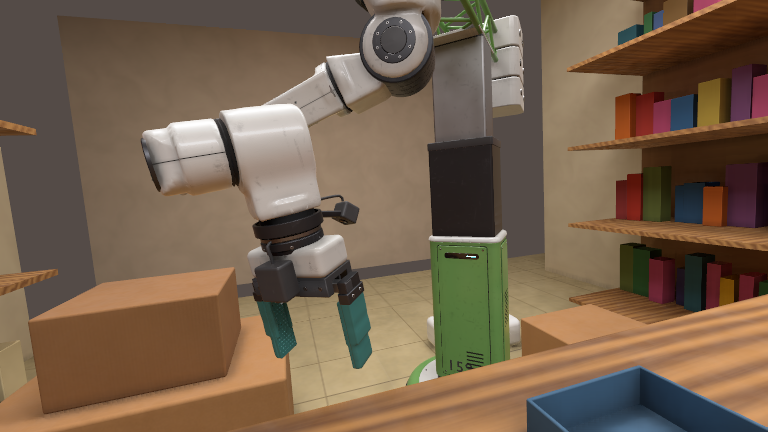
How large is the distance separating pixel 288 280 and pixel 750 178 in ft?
8.155

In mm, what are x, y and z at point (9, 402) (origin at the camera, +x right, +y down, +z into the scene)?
(-1146, 571, 1000)

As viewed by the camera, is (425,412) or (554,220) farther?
(554,220)

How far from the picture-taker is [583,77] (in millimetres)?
3111

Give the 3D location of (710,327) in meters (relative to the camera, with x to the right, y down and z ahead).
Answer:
(0.627, 0.214, 0.628)

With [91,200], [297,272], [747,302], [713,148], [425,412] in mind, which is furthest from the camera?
[91,200]

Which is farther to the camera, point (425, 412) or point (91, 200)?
point (91, 200)

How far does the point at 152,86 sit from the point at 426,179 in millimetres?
3426

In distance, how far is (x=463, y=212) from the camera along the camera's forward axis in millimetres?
872

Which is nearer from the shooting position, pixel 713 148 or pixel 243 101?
pixel 713 148

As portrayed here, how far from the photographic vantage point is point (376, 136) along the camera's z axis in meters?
4.363

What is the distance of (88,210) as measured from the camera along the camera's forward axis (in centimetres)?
348.5

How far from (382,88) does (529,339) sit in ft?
5.515

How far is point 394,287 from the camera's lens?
349.8 cm

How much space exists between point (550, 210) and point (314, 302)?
2724 millimetres

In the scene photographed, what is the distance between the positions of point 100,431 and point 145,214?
3378 mm

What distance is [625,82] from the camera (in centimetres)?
274.5

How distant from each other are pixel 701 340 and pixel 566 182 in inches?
124.70

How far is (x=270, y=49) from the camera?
3.903 m

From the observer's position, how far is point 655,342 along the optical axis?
58.6 cm

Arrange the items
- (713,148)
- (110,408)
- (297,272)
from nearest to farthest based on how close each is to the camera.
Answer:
(297,272) → (110,408) → (713,148)

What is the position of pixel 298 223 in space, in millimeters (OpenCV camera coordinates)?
(-80, 7, 307)

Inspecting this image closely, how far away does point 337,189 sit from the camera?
4.257 m
